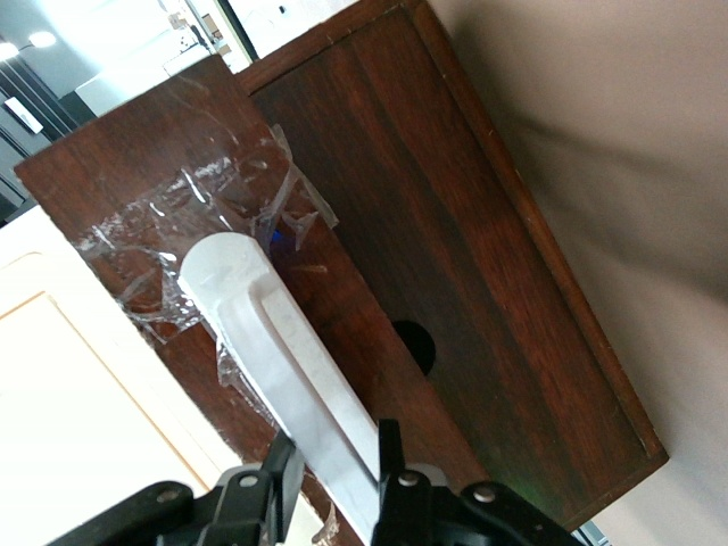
| the spot at x=561, y=323 distance from lens (m) | 0.284 |
| measured depth of the spot at x=232, y=416 (m) | 0.173 |
| the spot at x=366, y=526 / the spot at x=232, y=416 distance (m) | 0.065 |
| camera-nearest of the spot at x=451, y=24 and the spot at x=701, y=506 | spot at x=451, y=24 |
